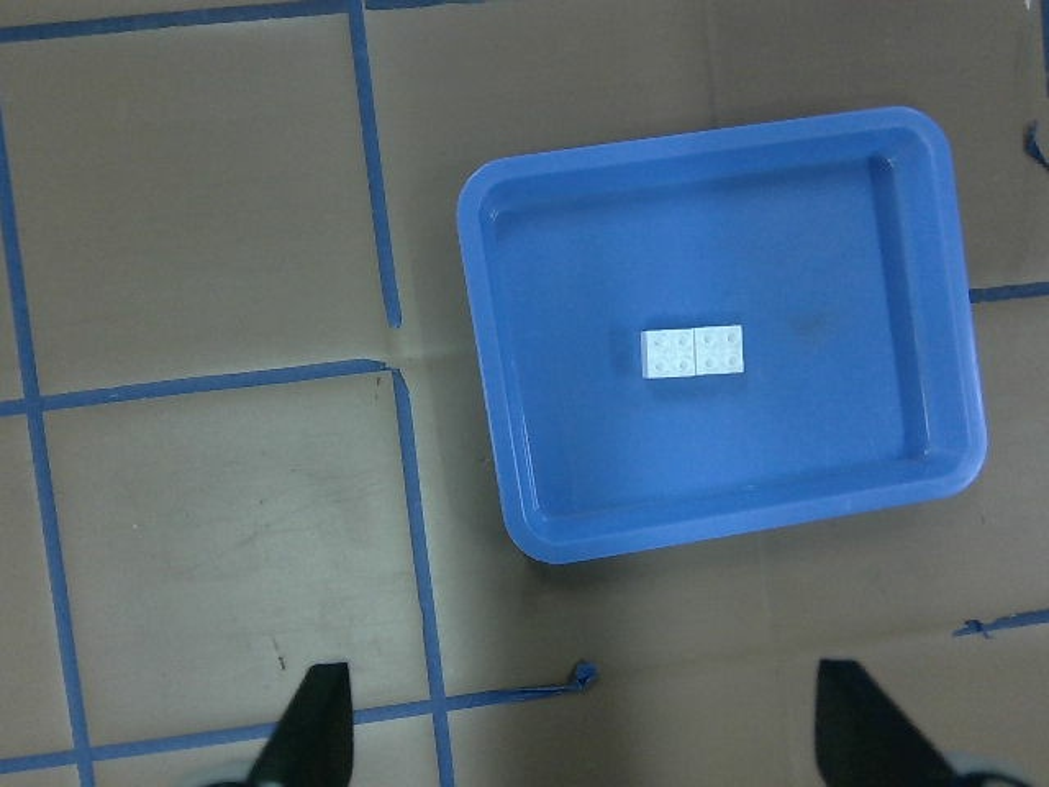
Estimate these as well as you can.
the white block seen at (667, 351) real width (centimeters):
3.6
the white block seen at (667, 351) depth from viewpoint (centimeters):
51.0
